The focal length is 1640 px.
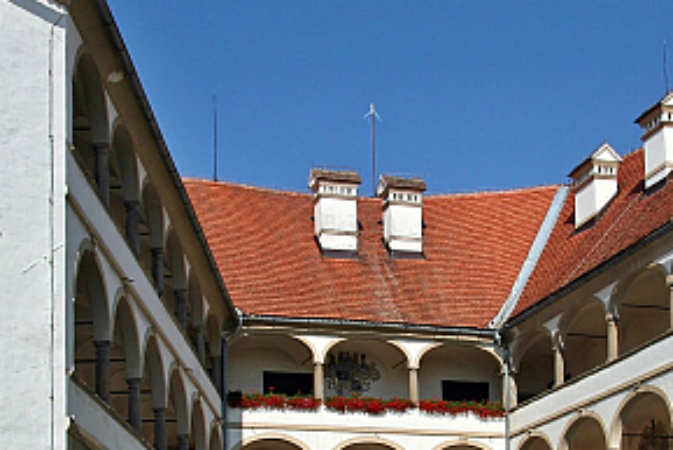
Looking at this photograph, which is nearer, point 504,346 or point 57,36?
point 57,36

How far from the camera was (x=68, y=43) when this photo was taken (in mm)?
22507

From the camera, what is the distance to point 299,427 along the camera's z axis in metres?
42.1

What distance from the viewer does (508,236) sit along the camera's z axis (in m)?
46.6

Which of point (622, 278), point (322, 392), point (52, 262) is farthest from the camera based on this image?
point (322, 392)

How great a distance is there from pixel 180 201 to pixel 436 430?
1307cm

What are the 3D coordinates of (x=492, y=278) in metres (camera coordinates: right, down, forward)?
(4.31, 1.48, 45.19)

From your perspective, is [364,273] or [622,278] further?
[364,273]

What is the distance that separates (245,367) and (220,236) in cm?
380

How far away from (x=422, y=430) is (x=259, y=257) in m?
6.50

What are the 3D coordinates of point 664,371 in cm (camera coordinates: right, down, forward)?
(695, 310, 3438)

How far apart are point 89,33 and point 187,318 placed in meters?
12.9

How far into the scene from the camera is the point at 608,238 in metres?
38.7

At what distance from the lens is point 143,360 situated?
29088 millimetres

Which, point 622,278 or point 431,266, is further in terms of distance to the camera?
point 431,266

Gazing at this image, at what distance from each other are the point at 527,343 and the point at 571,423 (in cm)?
406

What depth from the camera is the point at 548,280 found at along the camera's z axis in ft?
137

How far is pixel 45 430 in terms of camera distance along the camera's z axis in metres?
20.8

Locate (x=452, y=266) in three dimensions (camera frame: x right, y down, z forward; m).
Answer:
(3.24, 1.16, 45.60)

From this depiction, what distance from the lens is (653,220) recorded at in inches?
1398

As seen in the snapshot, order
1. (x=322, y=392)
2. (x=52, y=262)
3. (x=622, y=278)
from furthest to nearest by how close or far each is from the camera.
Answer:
(x=322, y=392), (x=622, y=278), (x=52, y=262)

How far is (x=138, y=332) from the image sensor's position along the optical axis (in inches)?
1116

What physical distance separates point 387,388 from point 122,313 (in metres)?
18.1
